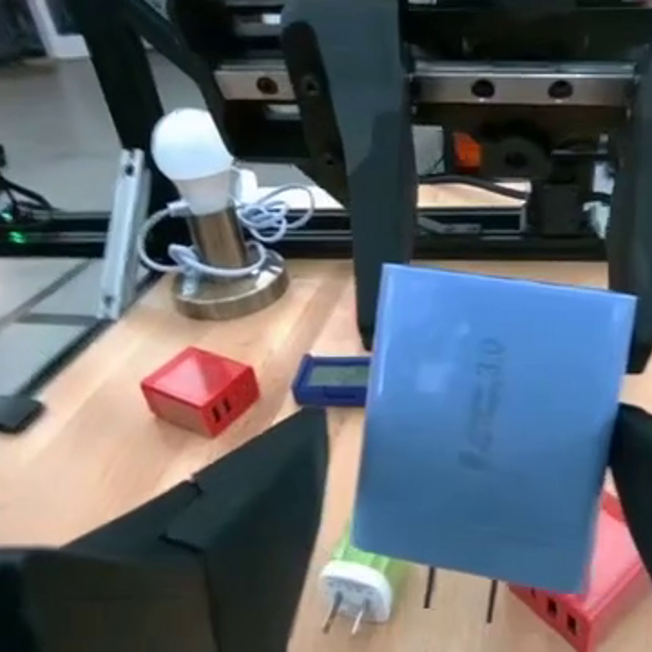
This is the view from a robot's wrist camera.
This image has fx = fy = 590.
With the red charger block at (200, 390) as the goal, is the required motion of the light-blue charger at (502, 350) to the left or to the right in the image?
left
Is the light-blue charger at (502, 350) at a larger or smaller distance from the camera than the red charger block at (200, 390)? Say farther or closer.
closer
